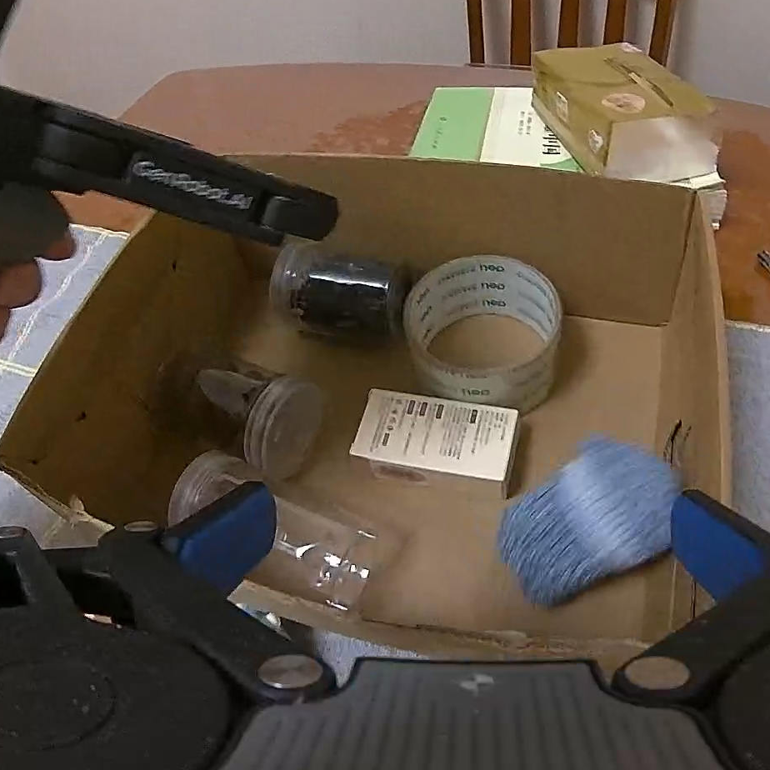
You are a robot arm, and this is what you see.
What is the longest dimension of the small white carton? In inches, please. Roughly is fine. If it isn't there, say skip. 3in.
Camera-to-blue-white knitted roll range? In inches, please. Roughly is fine. If it isn't there, say skip. 10in.
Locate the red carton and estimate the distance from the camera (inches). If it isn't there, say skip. skip
